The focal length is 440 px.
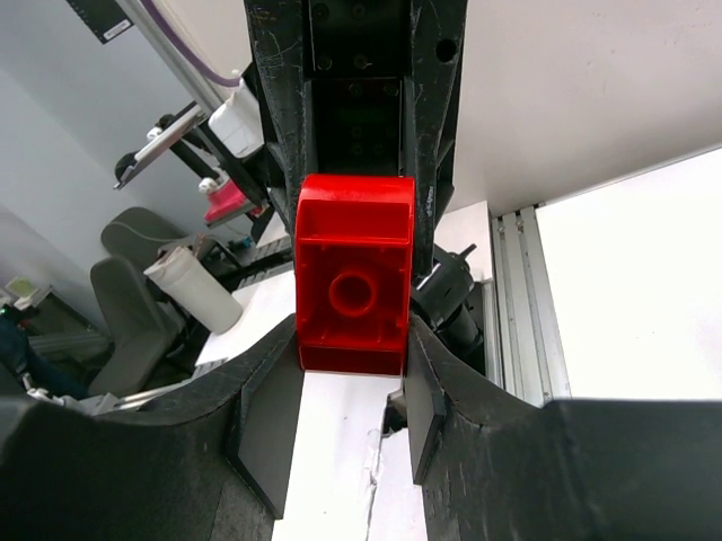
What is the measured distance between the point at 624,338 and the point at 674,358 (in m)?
0.05

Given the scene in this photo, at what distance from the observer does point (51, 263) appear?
2446mm

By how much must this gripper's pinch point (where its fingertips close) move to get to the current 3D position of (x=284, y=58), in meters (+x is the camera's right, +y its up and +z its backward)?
(-0.026, 0.097, -0.014)

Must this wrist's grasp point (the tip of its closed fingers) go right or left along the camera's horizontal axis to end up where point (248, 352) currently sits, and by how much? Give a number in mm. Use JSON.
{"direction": "left", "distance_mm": 23}

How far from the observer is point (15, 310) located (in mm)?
2185

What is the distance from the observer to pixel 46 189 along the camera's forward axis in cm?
235.3

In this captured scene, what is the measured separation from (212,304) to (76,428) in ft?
2.85

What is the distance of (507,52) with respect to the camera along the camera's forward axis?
59.8 centimetres

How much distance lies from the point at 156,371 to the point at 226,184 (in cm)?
106.8

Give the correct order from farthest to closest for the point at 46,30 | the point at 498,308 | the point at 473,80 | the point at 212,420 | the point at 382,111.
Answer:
the point at 46,30, the point at 473,80, the point at 498,308, the point at 382,111, the point at 212,420

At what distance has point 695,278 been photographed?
0.46m

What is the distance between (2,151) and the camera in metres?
2.21

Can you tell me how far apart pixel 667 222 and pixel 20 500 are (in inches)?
24.96

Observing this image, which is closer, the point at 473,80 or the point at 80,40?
the point at 473,80

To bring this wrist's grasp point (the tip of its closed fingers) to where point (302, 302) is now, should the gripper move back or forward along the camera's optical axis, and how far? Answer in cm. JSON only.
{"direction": "back", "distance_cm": 2.5}

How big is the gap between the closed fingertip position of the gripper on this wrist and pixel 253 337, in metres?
0.71

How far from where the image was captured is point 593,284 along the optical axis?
52.2cm

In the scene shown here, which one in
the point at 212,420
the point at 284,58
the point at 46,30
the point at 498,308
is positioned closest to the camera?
the point at 212,420

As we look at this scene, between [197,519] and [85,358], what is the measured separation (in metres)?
3.13

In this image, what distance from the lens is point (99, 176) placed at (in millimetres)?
2508

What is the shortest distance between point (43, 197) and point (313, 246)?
2.85 meters

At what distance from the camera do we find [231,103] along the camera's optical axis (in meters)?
0.42

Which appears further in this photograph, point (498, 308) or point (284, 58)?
point (498, 308)

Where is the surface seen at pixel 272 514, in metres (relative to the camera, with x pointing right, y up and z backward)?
(-0.022, -0.054, -0.096)

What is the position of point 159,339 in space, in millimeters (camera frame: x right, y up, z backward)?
(-980, -337, -2041)

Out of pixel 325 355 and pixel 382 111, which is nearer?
pixel 325 355

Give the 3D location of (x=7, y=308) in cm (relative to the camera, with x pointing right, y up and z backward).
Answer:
(-180.4, -20.3, -217.1)
